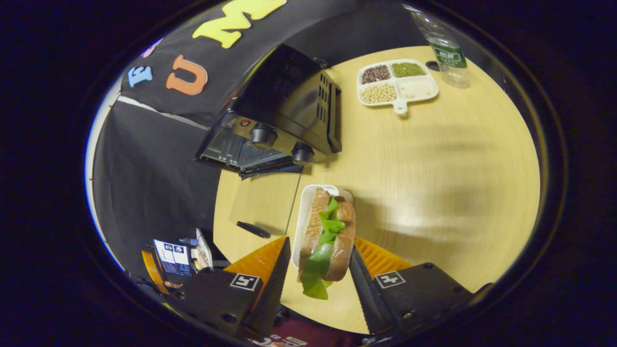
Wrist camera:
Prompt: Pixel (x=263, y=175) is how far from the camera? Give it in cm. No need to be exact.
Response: 43 cm

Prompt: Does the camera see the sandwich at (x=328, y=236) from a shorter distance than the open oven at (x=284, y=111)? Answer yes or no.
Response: yes

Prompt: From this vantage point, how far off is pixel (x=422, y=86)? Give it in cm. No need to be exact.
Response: 17 cm

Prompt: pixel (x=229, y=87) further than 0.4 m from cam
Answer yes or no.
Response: yes

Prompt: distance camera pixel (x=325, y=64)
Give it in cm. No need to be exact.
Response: 34 cm

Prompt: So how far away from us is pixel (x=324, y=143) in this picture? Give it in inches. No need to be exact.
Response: 9 in

